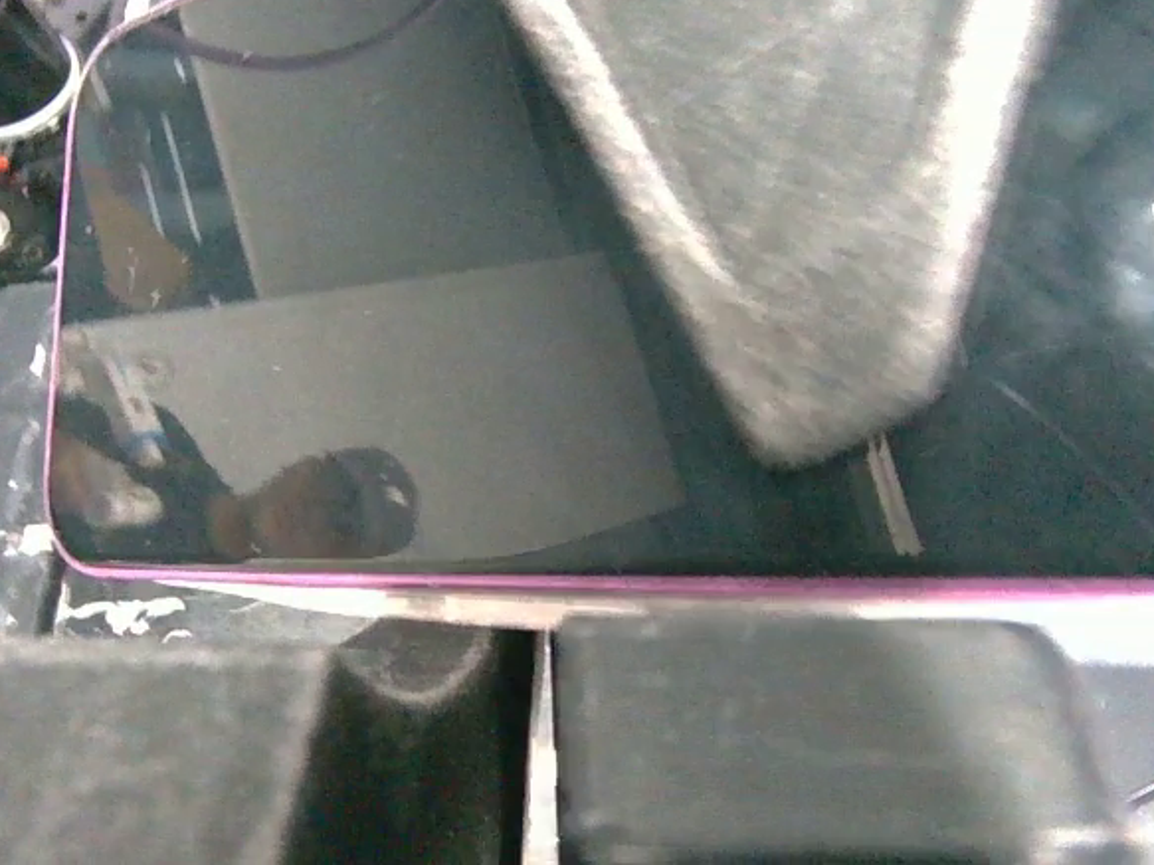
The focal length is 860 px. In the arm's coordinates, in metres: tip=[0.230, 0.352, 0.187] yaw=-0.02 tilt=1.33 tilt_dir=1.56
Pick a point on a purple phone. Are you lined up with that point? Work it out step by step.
Purple phone: pixel (386, 398)
Where the gripper would land if lowered vertically: (550, 500)
Error right in the image ≈ -0.010 m
Error up in the image ≈ -0.016 m (measured in the arm's xy plane; from this camera angle, the point appears above the landing spot)
Image right, in the arm's axes = (cos(yaw), sin(yaw)) = (cos(-0.02), sin(-0.02)) = (1.000, -0.020)
Image up, in the arm's axes = (-sin(yaw), cos(yaw)) = (0.020, 1.000)
Move = error right × image right + error up × image up = -0.010 × (1.000, -0.020) + (-0.016) × (0.020, 1.000) = (-0.010, -0.016) m
Target = tip + move = (0.230, 0.352) + (-0.010, -0.016) = (0.220, 0.336) m
Distance to move = √((-0.010)² + (-0.016)²) = 0.019 m
Lined up (within 0.02 m)? 0.019 < 0.02, so yes
